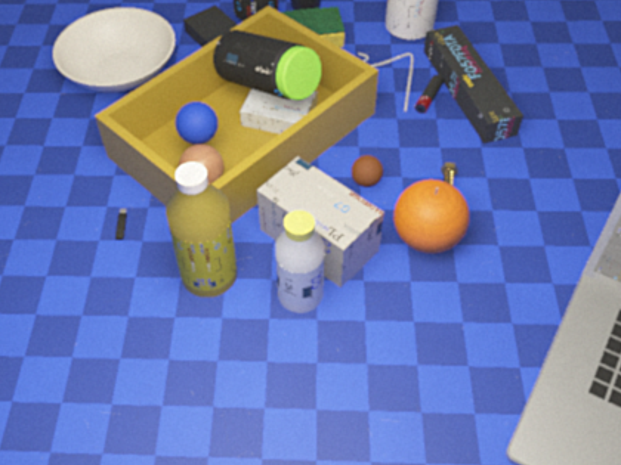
Query: what is distance of the surface at (x=216, y=183) to the camera
(A) 42.8 centimeters
(B) 84.2 centimeters
Result: (B) 84.2 centimeters
Query: Measure how far the box seen at (x=274, y=111) and the ball seen at (x=367, y=171) are from each other.
(A) 9.2 centimeters
(B) 15.9 centimeters
Result: (B) 15.9 centimeters
Query: distance from camera to the box seen at (x=274, y=111)?
(A) 46.7 centimeters
(B) 97.7 centimeters
Result: (B) 97.7 centimeters
Query: In this picture, how far from the camera is the jar seen at (x=266, y=64)?
(A) 184.0 centimeters
(B) 91.3 centimeters
(C) 370.8 centimeters
(D) 747.2 centimeters
Result: (B) 91.3 centimeters
Query: Find the depth of the ball seen at (x=367, y=171).
(A) 182.7 centimeters
(B) 90.8 centimeters
(C) 128.8 centimeters
Result: (B) 90.8 centimeters
Query: What depth does the camera see the surface at (x=373, y=253) at?
(A) 51.9 centimeters
(B) 86.6 centimeters
Result: (B) 86.6 centimeters
Query: Find the depth of the surface at (x=127, y=138).
(A) 260.3 centimeters
(B) 151.9 centimeters
(C) 88.6 centimeters
(D) 51.7 centimeters
Result: (C) 88.6 centimeters
